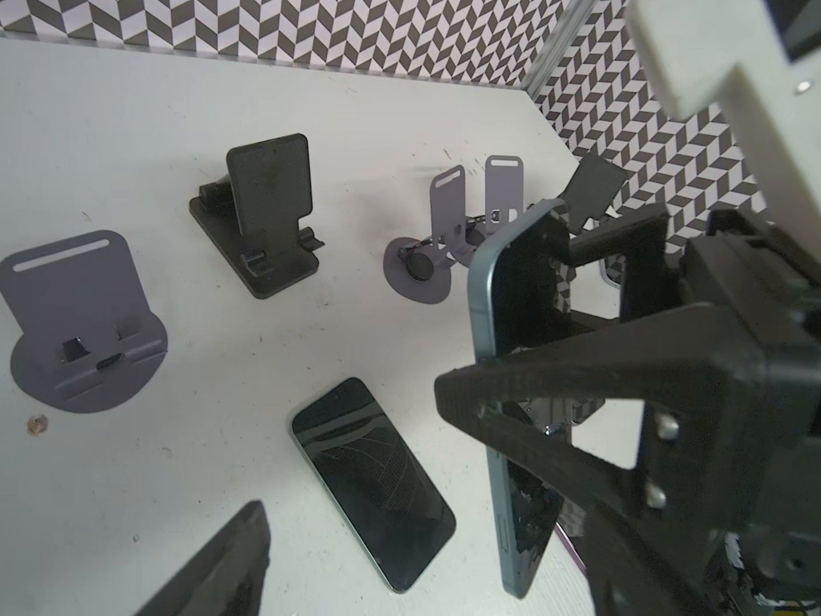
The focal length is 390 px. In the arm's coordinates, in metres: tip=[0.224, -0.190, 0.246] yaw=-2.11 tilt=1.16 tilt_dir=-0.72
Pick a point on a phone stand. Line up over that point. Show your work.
Phone stand: at (247, 210)
Where the gripper would land: (282, 586)
Error right in the picture ≈ -0.082 m
Error up in the picture ≈ 0.224 m
Picture right, in the arm's axes = (cos(yaw), sin(yaw)) = (cos(-2.11), sin(-2.11)) = (-0.513, -0.858)
Picture up, in the arm's axes = (-sin(yaw), cos(yaw)) = (0.858, -0.513)
Move = error right × picture right + error up × picture up = -0.082 × (-0.513, -0.858) + 0.224 × (0.858, -0.513) = (0.234, -0.045) m
Target = tip + move = (0.224, -0.190) + (0.234, -0.045) = (0.458, -0.235) m
Distance to move = √(0.234² + (-0.045)²) = 0.238 m
Already lined up (within 0.02 m)? 0.238 ≥ 0.02, so no
